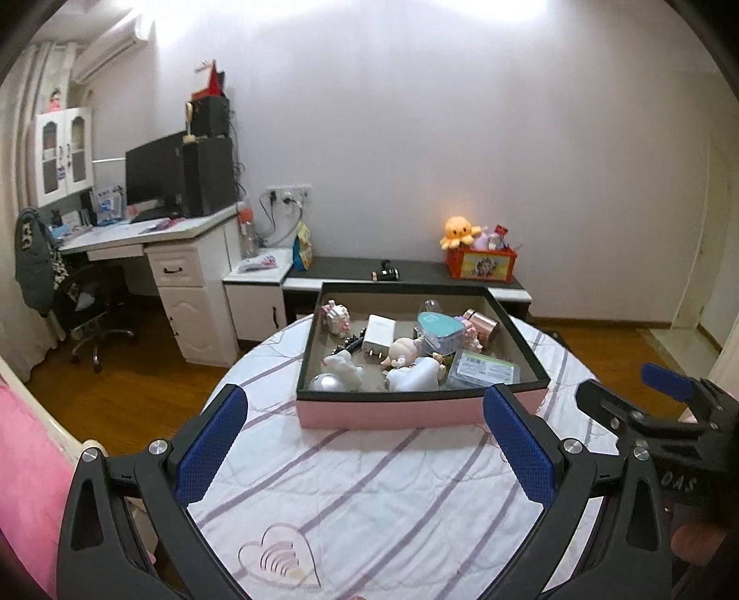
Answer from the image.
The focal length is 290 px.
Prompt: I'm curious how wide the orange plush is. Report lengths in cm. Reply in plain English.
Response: Best guess: 14.9 cm.

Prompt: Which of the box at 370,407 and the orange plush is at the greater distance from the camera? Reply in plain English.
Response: That's the orange plush.

